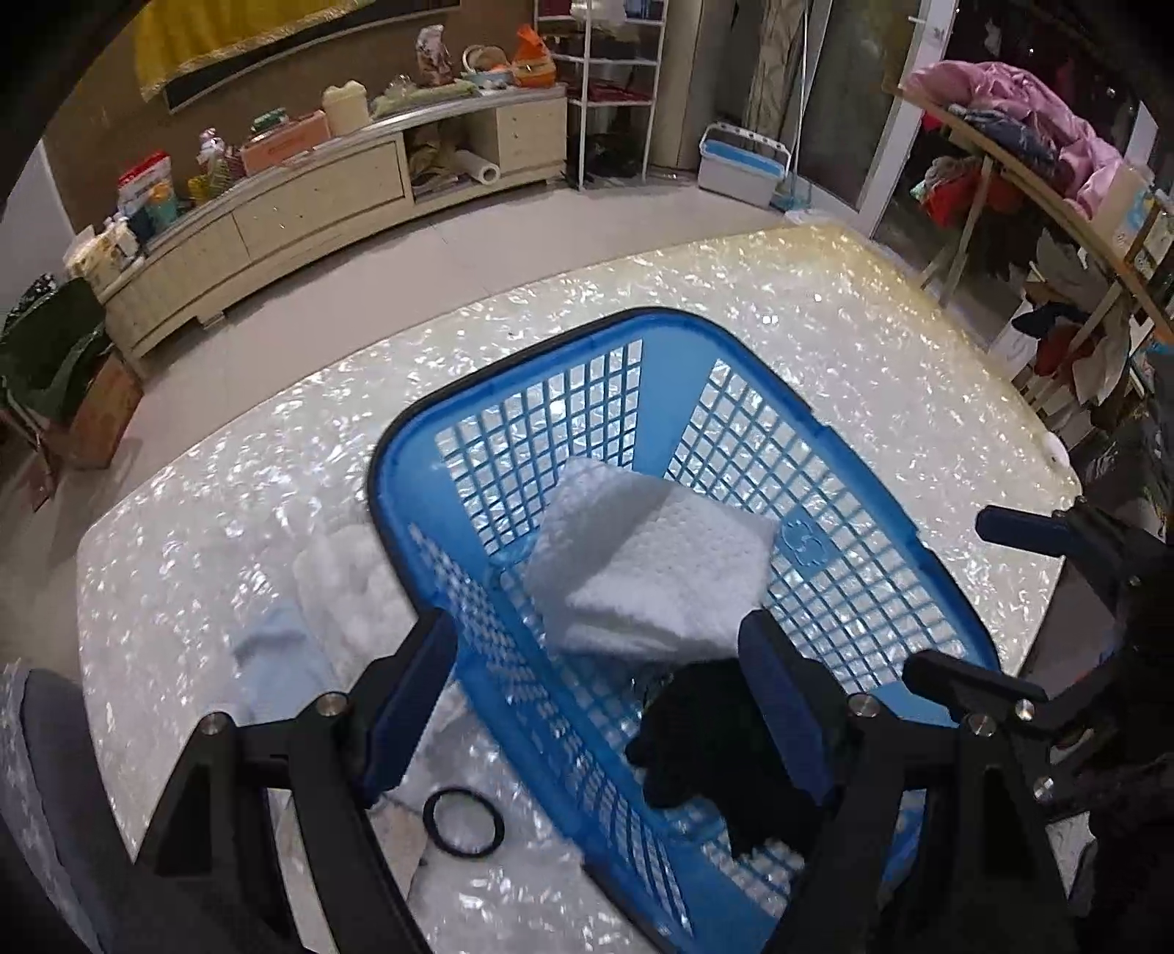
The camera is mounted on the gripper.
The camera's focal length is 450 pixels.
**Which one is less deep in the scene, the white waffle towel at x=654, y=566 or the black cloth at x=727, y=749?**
Looks like the black cloth.

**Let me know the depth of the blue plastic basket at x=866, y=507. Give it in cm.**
Looks like 17.4 cm.

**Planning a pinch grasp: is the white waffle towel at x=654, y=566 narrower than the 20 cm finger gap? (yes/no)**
Yes.

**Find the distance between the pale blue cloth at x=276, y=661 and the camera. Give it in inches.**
Around 9.0 in.

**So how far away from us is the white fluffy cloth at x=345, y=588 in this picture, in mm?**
Around 241 mm.

